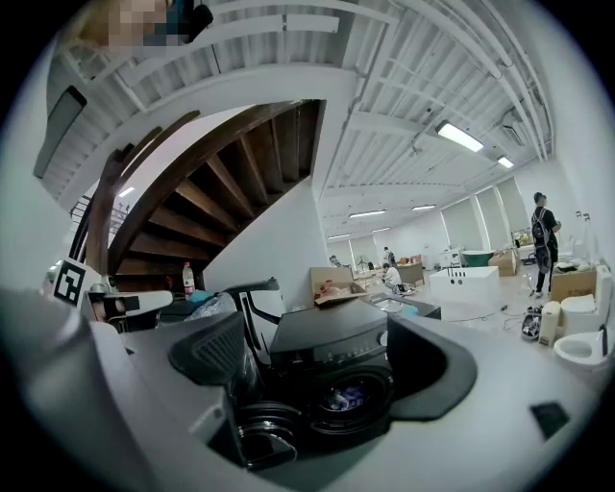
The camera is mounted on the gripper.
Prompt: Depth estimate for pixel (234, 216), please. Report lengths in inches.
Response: 65.4 in.

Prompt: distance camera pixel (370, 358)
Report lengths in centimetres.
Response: 50.6 cm.

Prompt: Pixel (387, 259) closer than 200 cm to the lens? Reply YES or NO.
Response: NO.

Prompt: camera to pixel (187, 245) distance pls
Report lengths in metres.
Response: 1.285 m.

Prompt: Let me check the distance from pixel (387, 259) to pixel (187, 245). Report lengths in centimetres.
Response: 548.9 cm.

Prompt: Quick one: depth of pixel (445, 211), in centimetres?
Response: 392.3 cm.

